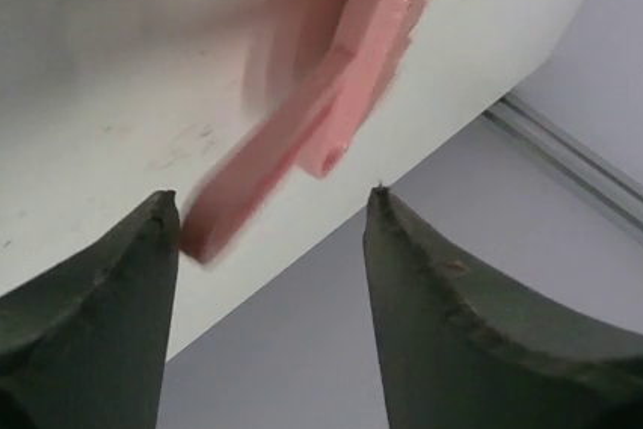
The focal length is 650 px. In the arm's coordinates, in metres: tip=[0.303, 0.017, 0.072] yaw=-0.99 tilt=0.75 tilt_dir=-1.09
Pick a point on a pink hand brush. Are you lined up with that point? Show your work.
Pink hand brush: pixel (363, 49)
Spot straight below the gripper: (237, 174)
Offset right in the picture ≈ 0.072 m
Offset up in the picture ≈ -0.027 m, ignoring height (the point only appears above the landing spot because of the viewpoint)
Picture right, in the arm's axes = (cos(yaw), sin(yaw)) = (cos(-0.99), sin(-0.99)) = (0.549, -0.836)
Picture up, in the arm's axes = (-sin(yaw), cos(yaw)) = (0.836, 0.549)
Move = offset right × picture right + offset up × picture up = 0.072 × (0.549, -0.836) + (-0.027) × (0.836, 0.549) = (0.017, -0.075) m
New position = tip + move = (0.303, 0.017) + (0.017, -0.075) = (0.320, -0.058) m
Distance to move = √(0.017² + (-0.075)²) = 0.077 m
Lined up (within 0.02 m)? 0.077 ≥ 0.02, so no
